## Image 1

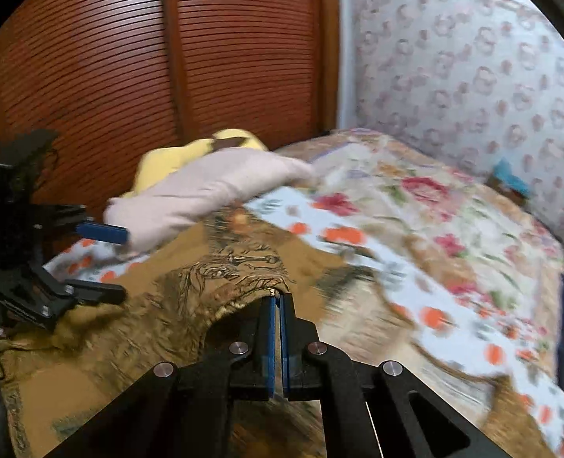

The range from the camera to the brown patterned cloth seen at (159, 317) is 16.0 cm.
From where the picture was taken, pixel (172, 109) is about 66.9 cm away.
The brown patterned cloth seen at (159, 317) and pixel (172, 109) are 73.6 cm apart.
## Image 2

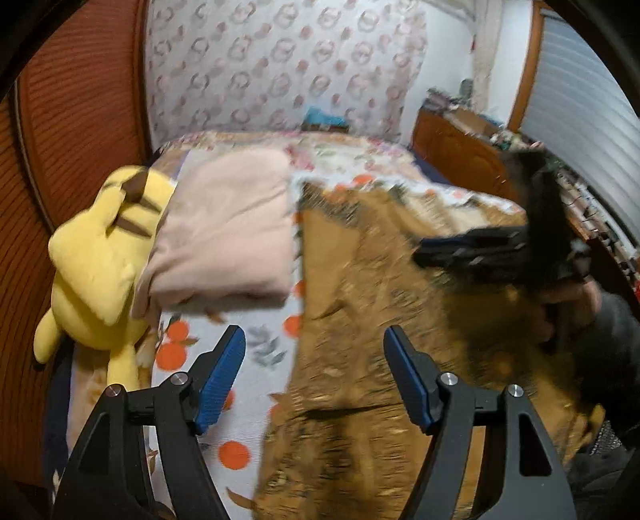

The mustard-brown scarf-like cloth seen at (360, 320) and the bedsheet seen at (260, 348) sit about 7.8 cm from each other.
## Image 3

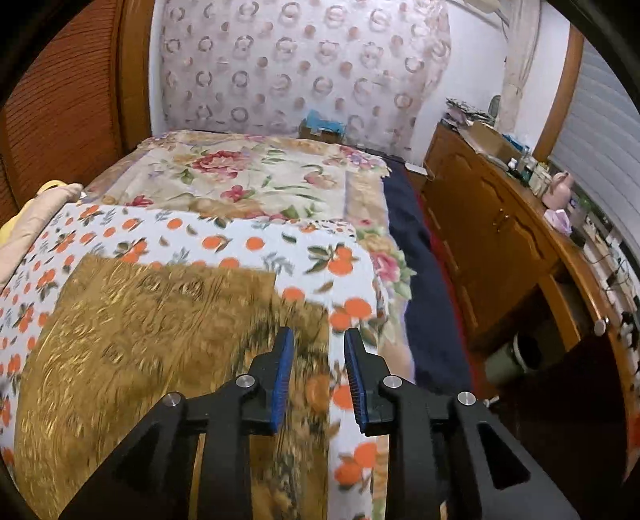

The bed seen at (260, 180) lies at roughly 82.4 cm from the camera.
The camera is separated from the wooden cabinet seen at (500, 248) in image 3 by 94.2 cm.
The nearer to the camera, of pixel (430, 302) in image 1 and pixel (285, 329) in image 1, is pixel (285, 329) in image 1.
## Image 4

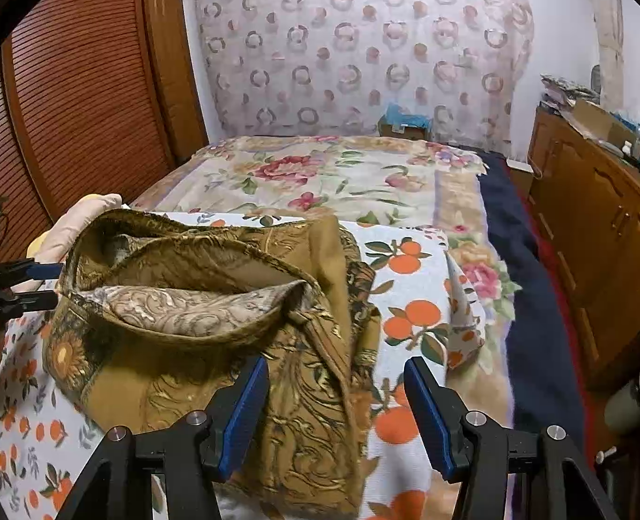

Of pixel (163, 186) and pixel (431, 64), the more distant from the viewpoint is pixel (431, 64).
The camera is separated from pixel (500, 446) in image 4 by 6.2 cm.
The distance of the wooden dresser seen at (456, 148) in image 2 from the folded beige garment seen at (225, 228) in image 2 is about 194.9 cm.
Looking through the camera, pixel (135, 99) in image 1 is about 56.1 cm away.
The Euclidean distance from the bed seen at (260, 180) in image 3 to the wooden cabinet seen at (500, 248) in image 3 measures 109.5 cm.
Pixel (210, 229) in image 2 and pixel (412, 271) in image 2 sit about 19.4 cm from each other.
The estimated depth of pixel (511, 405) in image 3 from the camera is 77.6 cm.
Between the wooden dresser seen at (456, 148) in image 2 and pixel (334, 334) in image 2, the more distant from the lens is the wooden dresser seen at (456, 148) in image 2.
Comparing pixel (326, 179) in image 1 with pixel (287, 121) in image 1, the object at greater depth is pixel (287, 121) in image 1.
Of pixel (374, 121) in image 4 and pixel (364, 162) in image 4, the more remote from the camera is pixel (374, 121) in image 4.
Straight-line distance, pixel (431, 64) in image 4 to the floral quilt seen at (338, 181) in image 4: 124.0 cm.
